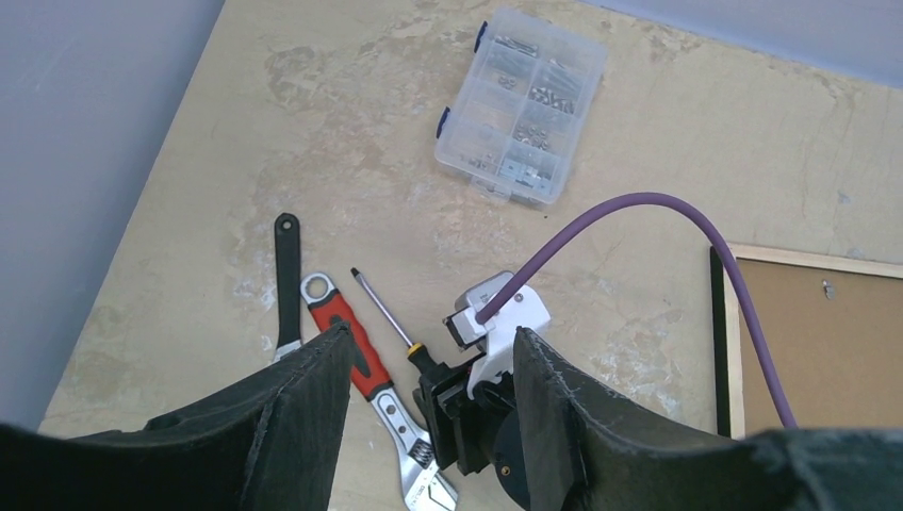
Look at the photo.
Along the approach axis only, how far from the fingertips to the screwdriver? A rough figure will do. ~14 centimeters
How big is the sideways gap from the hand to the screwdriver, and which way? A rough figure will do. Left: 3 centimeters
